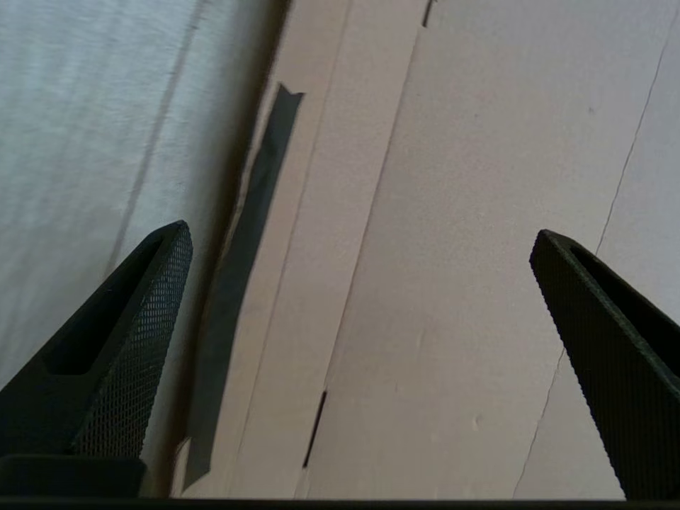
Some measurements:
Q: What's the z-distance of the spot at pixel (12, 243) from the camera (inches)? Format: JSON
A: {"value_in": 5.9}
Q: The spot at pixel (652, 445) is further than the spot at pixel (1, 444) by how much (inches)? Format: JSON
A: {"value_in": 0.8}
Q: Taking depth into account, what's the distance between the spot at pixel (125, 117) and the spot at pixel (35, 32) (inches)? Format: JSON
A: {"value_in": 1.4}
Q: Check whether the distance from the camera to the spot at pixel (35, 32) is below 10 in. Format: JSON
A: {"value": true}
Q: What's the range from the camera to the spot at pixel (44, 82) (inches)? Format: JSON
A: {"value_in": 5.7}
Q: Say the depth of the spot at pixel (125, 117). Measure in inches. Format: JSON
A: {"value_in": 6.4}
Q: Between the spot at pixel (110, 65) and the spot at pixel (1, 444), how far is it (inches)? Format: JSON
A: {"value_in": 5.3}
Q: Report the depth value at the spot at pixel (110, 65). Measure in inches. Format: JSON
A: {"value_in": 6.1}
